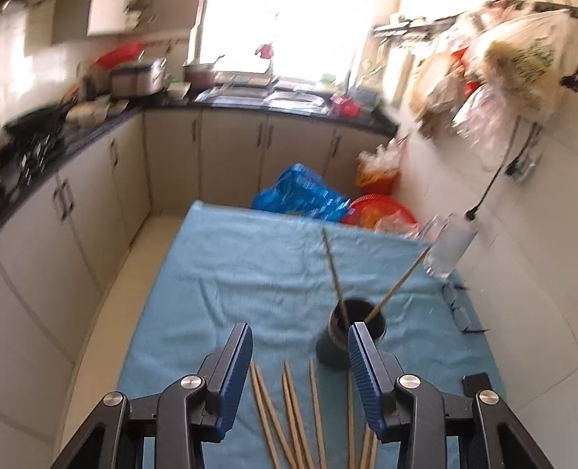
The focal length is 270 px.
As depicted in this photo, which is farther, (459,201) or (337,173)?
(337,173)

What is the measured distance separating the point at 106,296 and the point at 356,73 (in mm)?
2018

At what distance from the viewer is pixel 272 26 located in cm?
148.9

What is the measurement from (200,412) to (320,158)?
1.52 meters

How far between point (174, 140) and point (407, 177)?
126.1 cm

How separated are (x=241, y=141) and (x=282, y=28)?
0.95 meters

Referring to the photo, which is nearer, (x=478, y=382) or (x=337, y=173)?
(x=478, y=382)

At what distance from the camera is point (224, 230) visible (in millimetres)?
604

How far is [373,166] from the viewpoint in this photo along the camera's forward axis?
1.26m

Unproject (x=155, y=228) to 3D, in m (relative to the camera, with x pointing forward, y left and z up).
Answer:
(1.622, 0.863, 0.050)

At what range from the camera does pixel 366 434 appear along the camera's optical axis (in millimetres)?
301

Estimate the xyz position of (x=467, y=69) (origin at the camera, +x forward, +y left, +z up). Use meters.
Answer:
(0.596, -0.535, 0.529)

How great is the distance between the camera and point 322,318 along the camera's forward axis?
463mm

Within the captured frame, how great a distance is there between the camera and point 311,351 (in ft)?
1.34

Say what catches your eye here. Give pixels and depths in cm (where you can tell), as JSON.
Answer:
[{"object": "clear glass jug", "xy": [450, 248]}, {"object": "dark cup", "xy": [337, 334], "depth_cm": 34.1}, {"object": "blue cloth", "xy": [232, 283], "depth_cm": 49.2}, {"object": "hanging plastic bag", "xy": [516, 61]}, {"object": "loose chopsticks", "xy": [302, 435], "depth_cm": 29.4}]

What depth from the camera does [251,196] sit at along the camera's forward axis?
1.64 meters

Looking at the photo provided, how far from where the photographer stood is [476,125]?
59.6cm

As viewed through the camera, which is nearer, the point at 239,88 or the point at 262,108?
the point at 262,108
